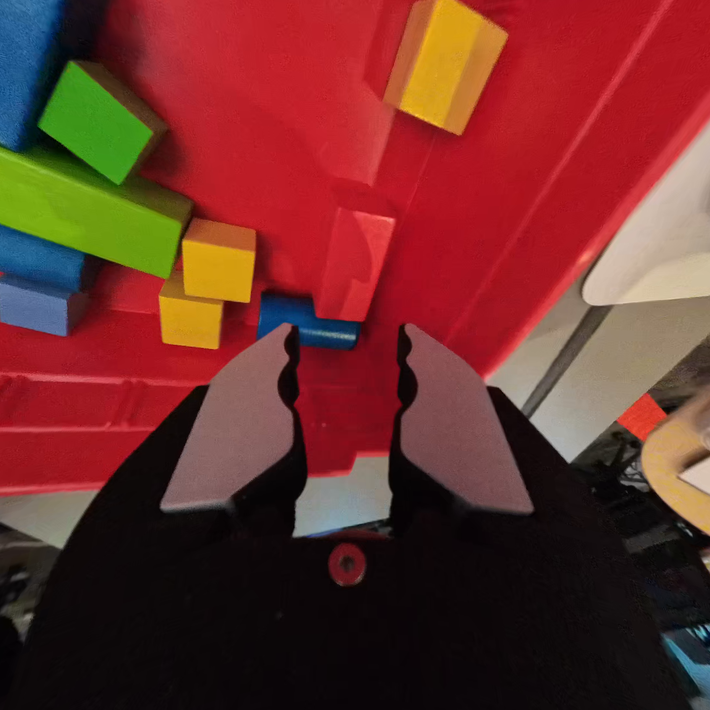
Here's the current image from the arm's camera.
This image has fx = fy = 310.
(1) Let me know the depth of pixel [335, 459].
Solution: 15.7 cm
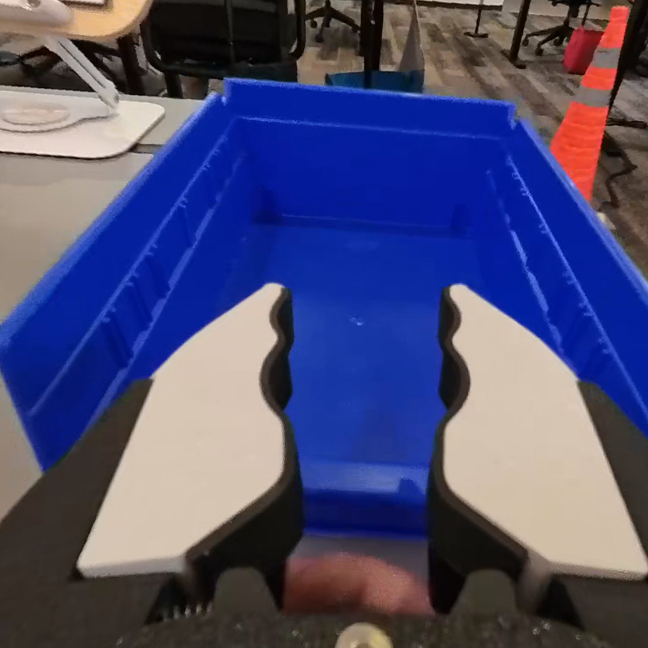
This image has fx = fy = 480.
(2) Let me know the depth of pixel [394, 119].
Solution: 35.6 cm
